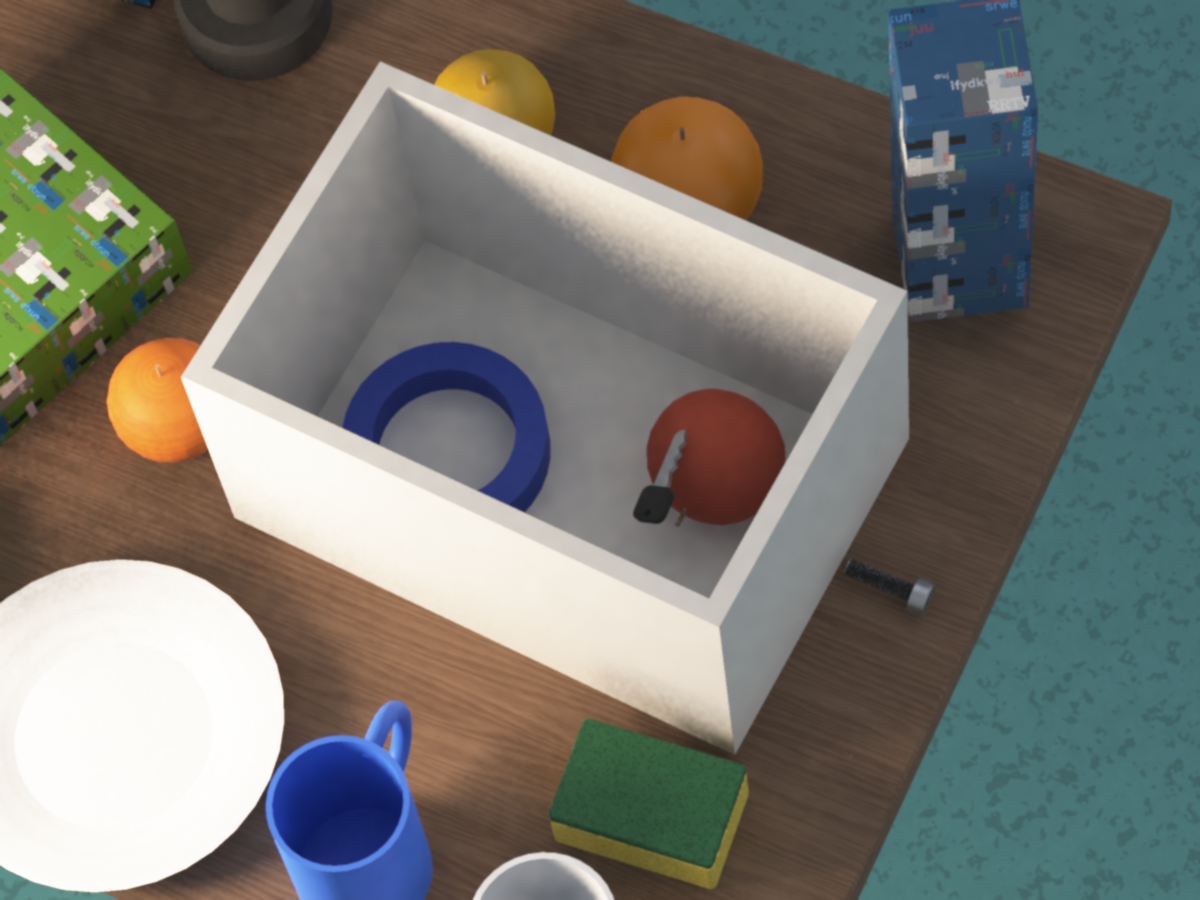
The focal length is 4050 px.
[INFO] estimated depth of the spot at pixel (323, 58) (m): 2.27
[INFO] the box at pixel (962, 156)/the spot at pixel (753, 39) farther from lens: spot at pixel (753, 39)
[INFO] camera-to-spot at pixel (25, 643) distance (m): 2.12
